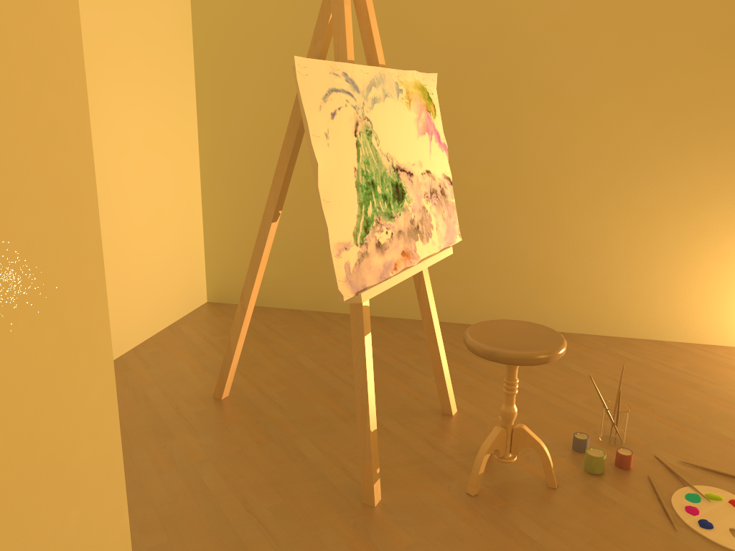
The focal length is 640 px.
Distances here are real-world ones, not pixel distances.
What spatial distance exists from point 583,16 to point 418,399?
2.20 metres

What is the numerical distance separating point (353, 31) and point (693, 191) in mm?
2101

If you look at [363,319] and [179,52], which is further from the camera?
[179,52]

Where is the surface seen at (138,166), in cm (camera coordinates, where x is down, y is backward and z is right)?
(-59, -343, -123)

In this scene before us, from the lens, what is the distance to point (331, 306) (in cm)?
413

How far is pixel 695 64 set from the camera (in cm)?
333

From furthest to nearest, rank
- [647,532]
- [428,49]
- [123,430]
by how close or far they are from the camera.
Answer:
1. [428,49]
2. [123,430]
3. [647,532]

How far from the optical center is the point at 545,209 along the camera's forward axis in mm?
3680

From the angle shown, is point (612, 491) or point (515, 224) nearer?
point (612, 491)

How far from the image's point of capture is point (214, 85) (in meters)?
3.94

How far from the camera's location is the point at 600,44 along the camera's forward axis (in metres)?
3.40

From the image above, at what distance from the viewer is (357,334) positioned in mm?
2139

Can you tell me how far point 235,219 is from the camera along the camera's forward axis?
4.13m

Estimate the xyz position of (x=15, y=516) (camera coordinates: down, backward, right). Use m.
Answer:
(0.30, -0.79, -0.44)

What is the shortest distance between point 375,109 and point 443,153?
587 mm

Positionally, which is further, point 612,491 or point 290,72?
point 290,72

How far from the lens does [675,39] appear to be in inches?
131

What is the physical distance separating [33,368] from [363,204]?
138 cm

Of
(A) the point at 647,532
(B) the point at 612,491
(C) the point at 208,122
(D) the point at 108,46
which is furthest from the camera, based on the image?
(C) the point at 208,122

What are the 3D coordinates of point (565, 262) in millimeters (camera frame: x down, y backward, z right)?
(-74, -3729, 1159)

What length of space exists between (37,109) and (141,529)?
1628 mm

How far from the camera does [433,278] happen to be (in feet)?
12.9

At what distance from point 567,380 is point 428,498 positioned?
1.27 meters
